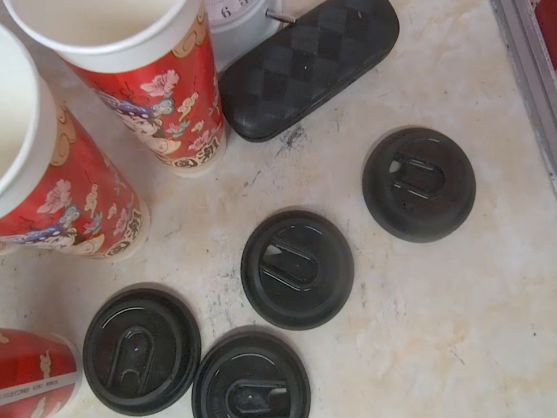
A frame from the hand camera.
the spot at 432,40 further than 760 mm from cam no
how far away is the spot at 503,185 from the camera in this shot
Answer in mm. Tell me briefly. Roughly 326 mm.
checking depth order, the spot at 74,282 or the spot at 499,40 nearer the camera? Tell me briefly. The spot at 74,282 is closer.
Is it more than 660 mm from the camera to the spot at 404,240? no
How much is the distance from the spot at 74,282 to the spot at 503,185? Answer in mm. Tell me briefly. Just about 362 mm.
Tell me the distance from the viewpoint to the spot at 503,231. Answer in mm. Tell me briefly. It's about 316 mm away.
